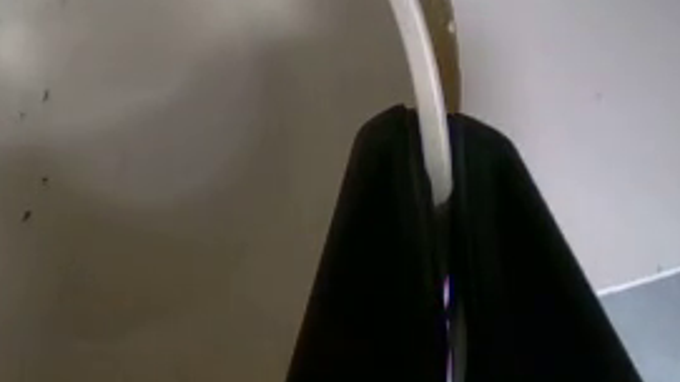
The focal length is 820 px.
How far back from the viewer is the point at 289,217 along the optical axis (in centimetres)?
18.4

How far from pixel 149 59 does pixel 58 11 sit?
2.5cm

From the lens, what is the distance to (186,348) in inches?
7.63

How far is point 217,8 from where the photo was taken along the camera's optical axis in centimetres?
18.9

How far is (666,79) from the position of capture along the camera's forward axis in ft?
0.62

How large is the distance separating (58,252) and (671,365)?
0.49 metres

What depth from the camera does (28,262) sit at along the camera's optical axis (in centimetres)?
20.6

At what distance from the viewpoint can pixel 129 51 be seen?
0.20 meters

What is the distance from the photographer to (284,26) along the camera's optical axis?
180mm

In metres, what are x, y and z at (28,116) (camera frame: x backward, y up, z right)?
(-0.205, 0.019, -0.077)

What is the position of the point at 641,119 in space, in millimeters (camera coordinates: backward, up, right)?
(-190, 17, 72)

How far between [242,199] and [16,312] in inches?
2.45

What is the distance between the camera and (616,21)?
0.19 meters

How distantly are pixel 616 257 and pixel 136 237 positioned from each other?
0.381ft

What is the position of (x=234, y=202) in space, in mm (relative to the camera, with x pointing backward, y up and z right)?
(-196, -2, -24)

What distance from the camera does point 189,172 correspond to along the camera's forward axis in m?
0.20

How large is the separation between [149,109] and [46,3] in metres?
0.04
